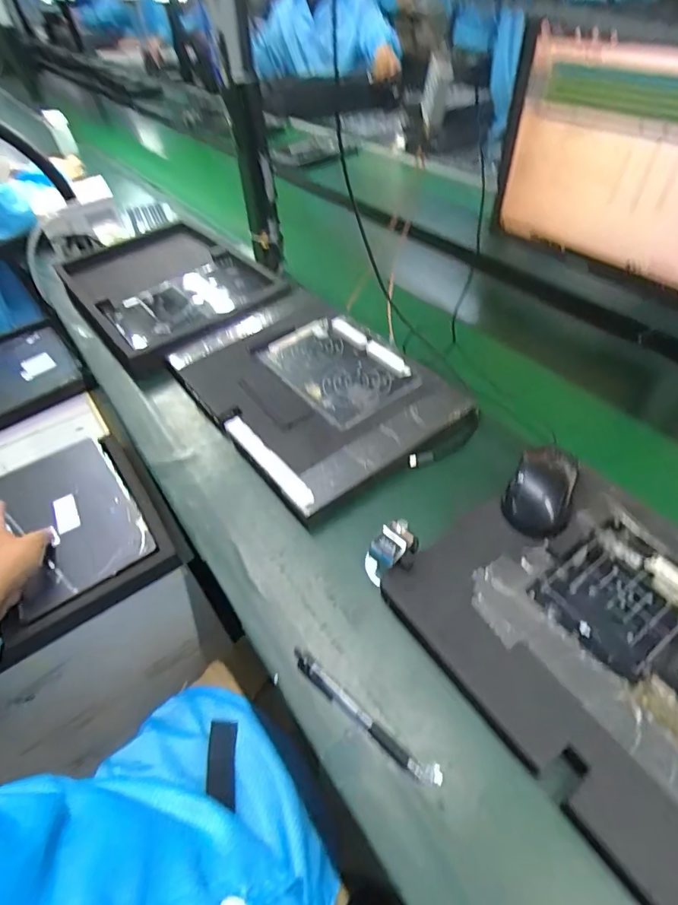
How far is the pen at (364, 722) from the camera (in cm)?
38.7
